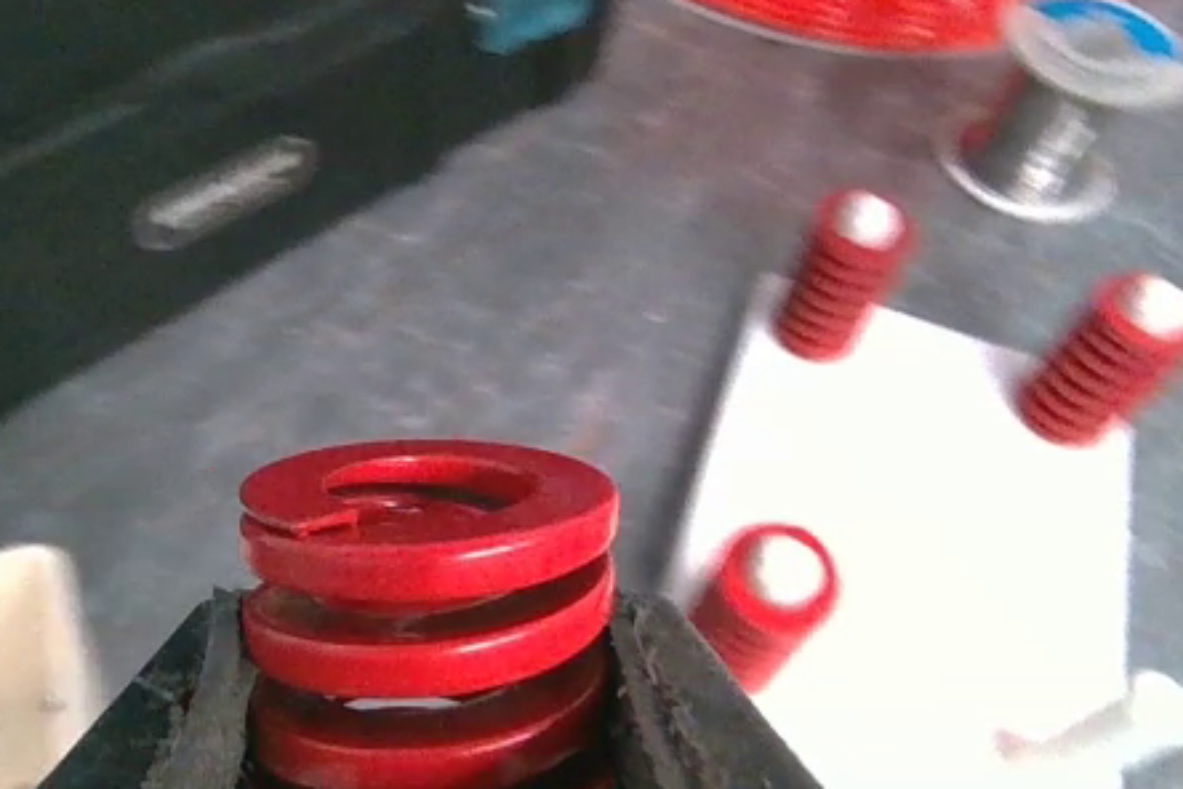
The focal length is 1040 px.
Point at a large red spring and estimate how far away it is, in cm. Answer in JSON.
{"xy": [1141, 329], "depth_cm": 29.0}
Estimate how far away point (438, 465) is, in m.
0.098
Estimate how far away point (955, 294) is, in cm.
38.5
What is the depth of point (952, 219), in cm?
40.8
